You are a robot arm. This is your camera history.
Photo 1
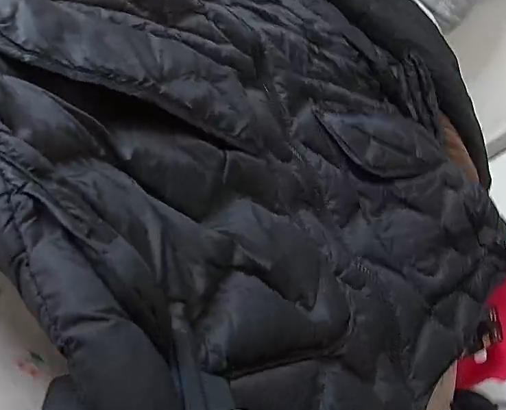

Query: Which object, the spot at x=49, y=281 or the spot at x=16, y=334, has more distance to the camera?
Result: spot at x=16, y=334
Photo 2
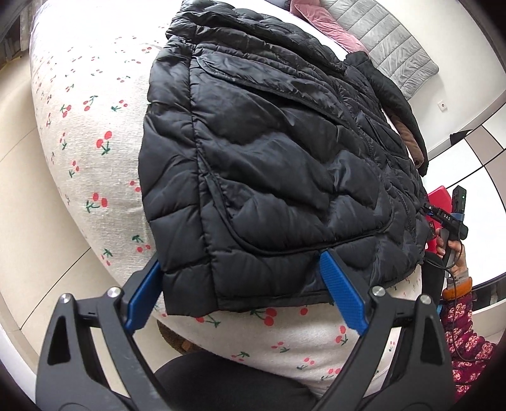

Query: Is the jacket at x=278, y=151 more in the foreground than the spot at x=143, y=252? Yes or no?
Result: No
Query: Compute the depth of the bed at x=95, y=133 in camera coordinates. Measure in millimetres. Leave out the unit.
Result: 106
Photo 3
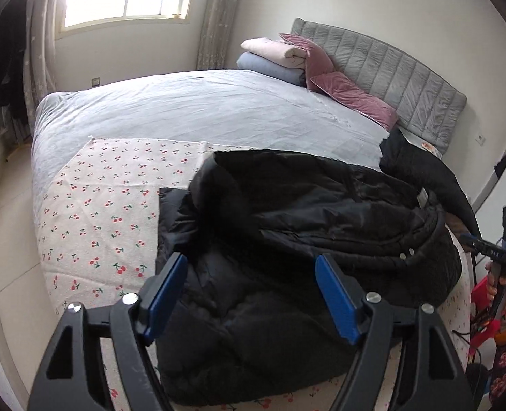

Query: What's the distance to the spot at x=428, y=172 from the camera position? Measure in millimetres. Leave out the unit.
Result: 531
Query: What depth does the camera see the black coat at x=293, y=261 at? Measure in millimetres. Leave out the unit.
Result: 225
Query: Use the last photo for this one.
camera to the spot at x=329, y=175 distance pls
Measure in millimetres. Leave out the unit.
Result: 359
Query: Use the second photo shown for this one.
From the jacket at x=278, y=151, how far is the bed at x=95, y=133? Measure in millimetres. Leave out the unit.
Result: 140
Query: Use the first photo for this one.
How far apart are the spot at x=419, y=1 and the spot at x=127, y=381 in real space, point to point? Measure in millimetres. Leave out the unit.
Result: 1988
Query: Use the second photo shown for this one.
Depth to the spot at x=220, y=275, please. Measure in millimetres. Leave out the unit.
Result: 90
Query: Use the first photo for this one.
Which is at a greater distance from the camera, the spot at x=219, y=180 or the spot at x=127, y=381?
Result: spot at x=219, y=180
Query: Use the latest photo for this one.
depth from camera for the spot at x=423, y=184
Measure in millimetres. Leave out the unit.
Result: 520
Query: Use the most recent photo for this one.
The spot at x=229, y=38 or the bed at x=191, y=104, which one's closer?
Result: bed at x=191, y=104
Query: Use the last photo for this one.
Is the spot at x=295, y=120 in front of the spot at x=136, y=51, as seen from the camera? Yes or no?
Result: Yes
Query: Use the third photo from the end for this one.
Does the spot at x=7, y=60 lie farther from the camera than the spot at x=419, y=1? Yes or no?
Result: No
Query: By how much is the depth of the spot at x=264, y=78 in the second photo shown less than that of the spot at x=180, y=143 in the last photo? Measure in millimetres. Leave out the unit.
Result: 300
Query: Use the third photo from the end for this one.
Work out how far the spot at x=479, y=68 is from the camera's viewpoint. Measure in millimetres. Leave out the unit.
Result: 1767
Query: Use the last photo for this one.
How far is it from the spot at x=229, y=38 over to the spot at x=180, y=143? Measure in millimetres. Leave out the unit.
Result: 2568
